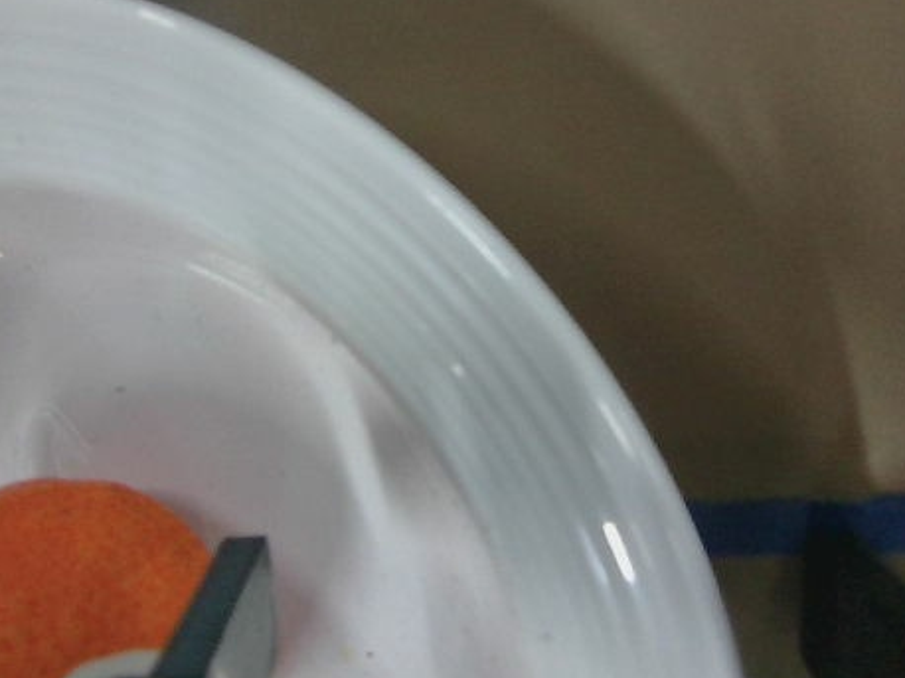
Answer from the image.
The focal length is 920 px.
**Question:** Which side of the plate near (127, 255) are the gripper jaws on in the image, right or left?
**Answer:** right

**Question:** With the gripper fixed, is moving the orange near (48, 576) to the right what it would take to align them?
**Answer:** yes

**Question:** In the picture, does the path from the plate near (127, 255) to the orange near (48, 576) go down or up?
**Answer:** down

